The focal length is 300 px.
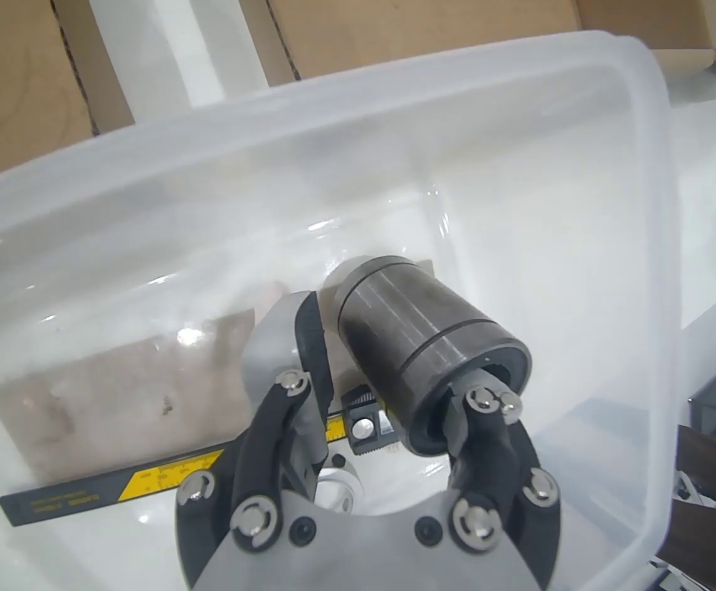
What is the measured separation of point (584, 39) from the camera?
0.229 feet

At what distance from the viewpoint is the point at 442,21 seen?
15.8 centimetres

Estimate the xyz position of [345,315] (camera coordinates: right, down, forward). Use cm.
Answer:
(-0.5, 0.9, 13.0)

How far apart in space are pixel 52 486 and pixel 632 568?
25.9cm

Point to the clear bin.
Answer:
(654,224)

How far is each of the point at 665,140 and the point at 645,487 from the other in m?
0.14

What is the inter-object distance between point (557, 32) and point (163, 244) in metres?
0.25

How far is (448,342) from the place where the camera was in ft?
0.31

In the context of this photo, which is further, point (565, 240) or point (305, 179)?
point (565, 240)

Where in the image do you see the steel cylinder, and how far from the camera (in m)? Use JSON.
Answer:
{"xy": [429, 343], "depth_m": 0.098}

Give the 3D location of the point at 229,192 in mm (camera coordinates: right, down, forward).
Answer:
(-57, -46, 136)

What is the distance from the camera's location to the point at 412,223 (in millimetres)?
164

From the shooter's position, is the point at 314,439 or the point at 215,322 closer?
the point at 314,439

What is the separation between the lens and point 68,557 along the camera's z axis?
5.01 inches

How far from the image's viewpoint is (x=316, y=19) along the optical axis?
0.14m

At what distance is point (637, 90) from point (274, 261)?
140 mm

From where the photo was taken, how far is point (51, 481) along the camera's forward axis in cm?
12.3

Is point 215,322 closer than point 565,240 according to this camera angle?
Yes

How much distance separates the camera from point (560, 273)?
20.1 centimetres
